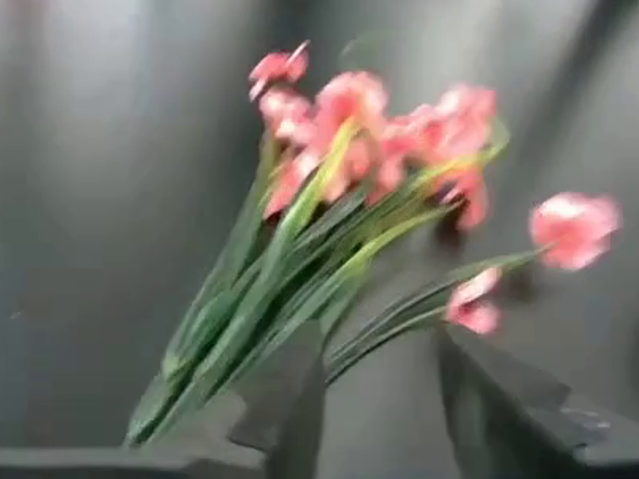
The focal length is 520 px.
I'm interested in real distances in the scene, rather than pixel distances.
- Euclidean distance point x=45, y=340 to point x=543, y=390: 19 centimetres
- depth reading for point x=543, y=390: 7 centimetres
- camera range to point x=259, y=251: 23 centimetres
- point x=349, y=0 vs point x=248, y=305 farther: point x=349, y=0
